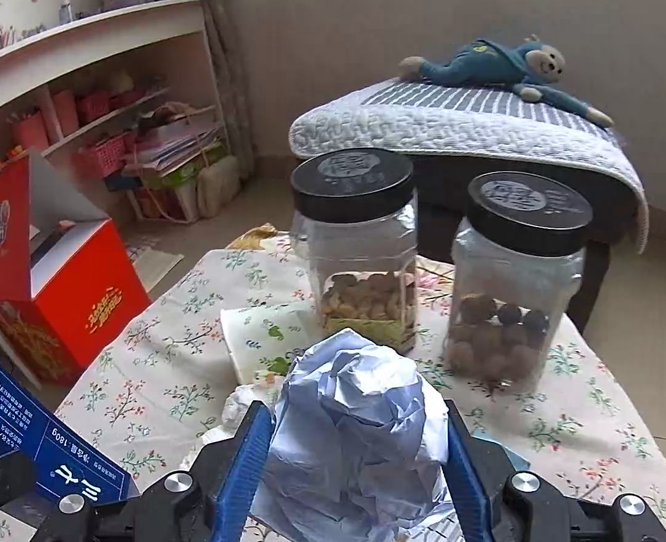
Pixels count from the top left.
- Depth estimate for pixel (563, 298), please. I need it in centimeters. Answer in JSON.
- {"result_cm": 23.4}
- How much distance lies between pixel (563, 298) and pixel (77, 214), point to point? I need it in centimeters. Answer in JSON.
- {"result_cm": 85.7}
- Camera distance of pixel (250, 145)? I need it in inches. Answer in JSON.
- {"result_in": 52.8}
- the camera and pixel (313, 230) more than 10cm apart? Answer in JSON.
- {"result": true}
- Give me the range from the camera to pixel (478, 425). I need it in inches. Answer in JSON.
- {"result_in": 10.6}
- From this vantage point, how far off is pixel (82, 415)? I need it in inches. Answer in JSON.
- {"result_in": 12.7}
